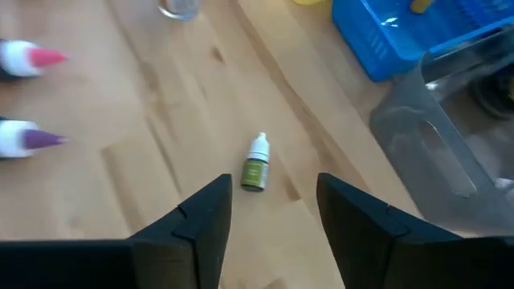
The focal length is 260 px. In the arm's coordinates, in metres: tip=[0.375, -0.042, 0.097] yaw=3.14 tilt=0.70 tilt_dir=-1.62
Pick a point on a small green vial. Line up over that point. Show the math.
Small green vial: pixel (254, 177)
Going straight down, the gripper lands at: (262, 210)
Offset right in the image: about -0.007 m
Offset up in the image: about 0.023 m
Image right, in the arm's axes = (cos(yaw), sin(yaw)) = (cos(3.14), sin(3.14)) = (-1.000, 0.002)
Image up, in the arm's axes = (-sin(yaw), cos(yaw)) = (-0.002, -1.000)
Move = offset right * image right + offset up * image up = -0.007 * (-1.000, 0.002) + 0.023 * (-0.002, -1.000) = (0.007, -0.023) m
Target = tip + move = (0.375, -0.042) + (0.007, -0.023) = (0.382, -0.065) m
Distance to move = sqrt(0.007^2 + (-0.023)^2) = 0.024 m
Lined up already (within 0.02 m)? 0.024 >= 0.02, so no
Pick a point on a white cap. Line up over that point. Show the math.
White cap: pixel (259, 151)
Going straight down, the gripper lands at: (262, 210)
Offset right in the image: about -0.003 m
Offset up in the image: about 0.045 m
Image right, in the arm's axes = (cos(yaw), sin(yaw)) = (cos(3.14), sin(3.14)) = (-1.000, 0.002)
Image up, in the arm's axes = (-sin(yaw), cos(yaw)) = (-0.002, -1.000)
Move = offset right * image right + offset up * image up = -0.003 * (-1.000, 0.002) + 0.045 * (-0.002, -1.000) = (0.003, -0.045) m
Target = tip + move = (0.375, -0.042) + (0.003, -0.045) = (0.378, -0.087) m
Distance to move = sqrt(0.003^2 + (-0.045)^2) = 0.045 m
Lined up already (within 0.02 m)? 0.045 >= 0.02, so no
